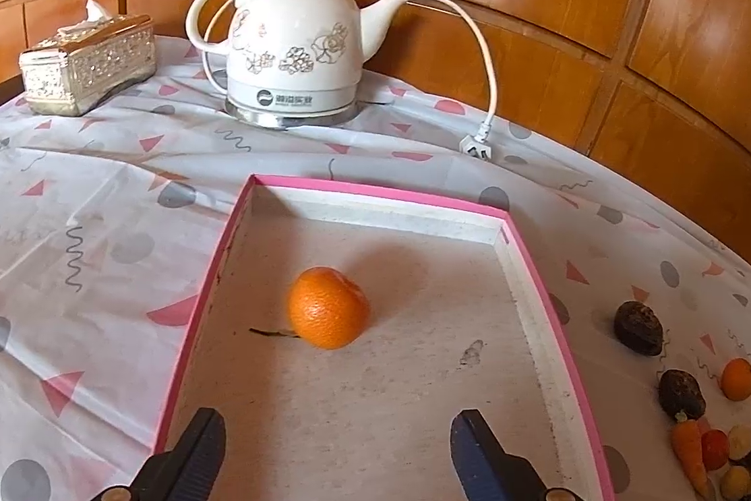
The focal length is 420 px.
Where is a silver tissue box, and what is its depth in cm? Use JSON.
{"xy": [102, 55], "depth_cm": 37.7}
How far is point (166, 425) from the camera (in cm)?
14.2
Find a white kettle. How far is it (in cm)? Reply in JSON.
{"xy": [296, 46], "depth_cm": 33.0}
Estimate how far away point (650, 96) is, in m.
0.34
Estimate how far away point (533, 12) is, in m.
0.34
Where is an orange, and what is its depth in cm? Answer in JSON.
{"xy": [326, 305], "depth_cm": 18.5}
